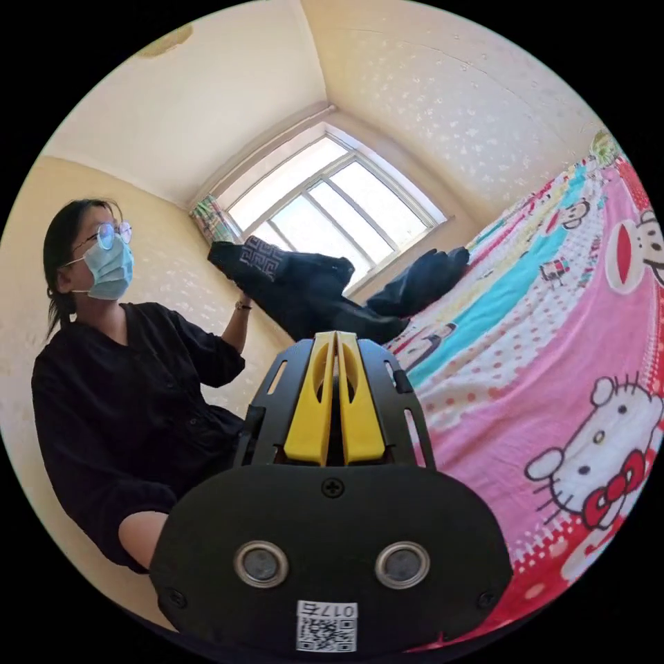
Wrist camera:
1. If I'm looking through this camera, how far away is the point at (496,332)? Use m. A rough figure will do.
Approx. 0.19 metres
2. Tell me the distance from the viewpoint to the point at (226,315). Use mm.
Approx. 1402 millimetres
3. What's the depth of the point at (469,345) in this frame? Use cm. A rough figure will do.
Approx. 21 centimetres
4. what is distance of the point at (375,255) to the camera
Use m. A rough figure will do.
Approx. 1.86 metres
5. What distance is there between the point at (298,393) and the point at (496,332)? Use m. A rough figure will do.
Approx. 0.25 metres
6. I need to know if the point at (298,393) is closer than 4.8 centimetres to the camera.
No
